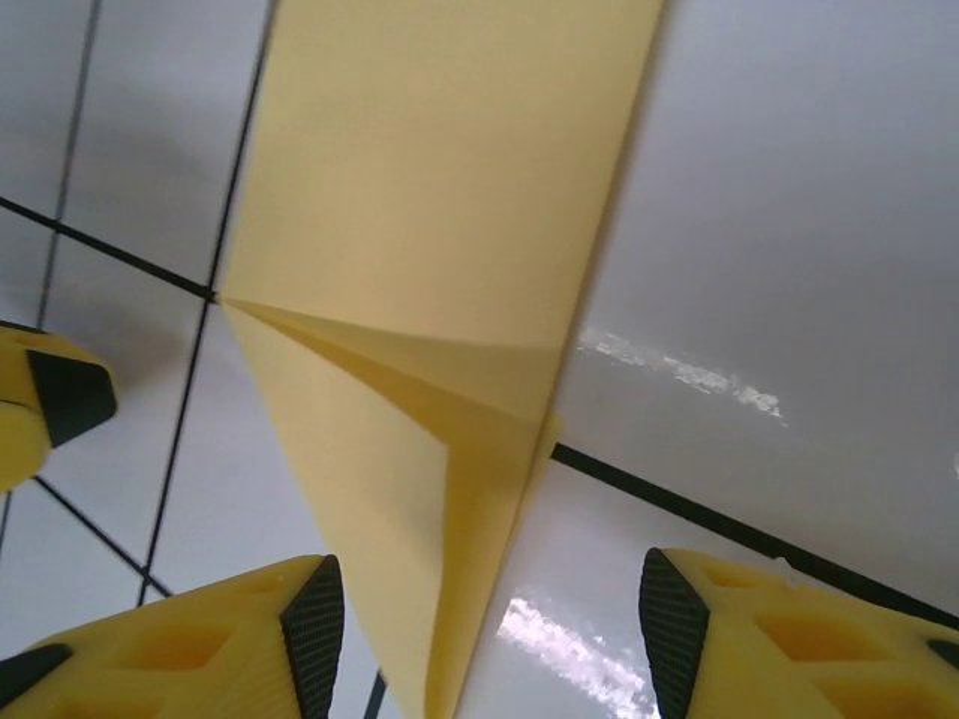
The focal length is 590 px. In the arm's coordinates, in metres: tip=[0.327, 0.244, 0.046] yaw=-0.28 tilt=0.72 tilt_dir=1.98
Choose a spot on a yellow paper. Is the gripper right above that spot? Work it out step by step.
Yellow paper: pixel (438, 138)
Spot straight below the gripper: (576, 537)
Gap right in the image ~ -0.031 m
Gap up in the image ~ 0.093 m
Image right, in the arm's axes = (cos(yaw), sin(yaw)) = (cos(-0.28), sin(-0.28)) = (0.961, -0.276)
Image up, in the arm's axes = (-sin(yaw), cos(yaw)) = (0.276, 0.961)
Move = gap right * image right + gap up * image up = -0.031 * (0.961, -0.276) + 0.093 * (0.276, 0.961) = (-0.004, 0.098) m
New position = tip + move = (0.327, 0.244) + (-0.004, 0.098) = (0.323, 0.342) m
Length of the move = sqrt((-0.004)**2 + 0.098**2) = 0.098 m
Lined up (within 0.02 m)? 0.098 >= 0.02, so no
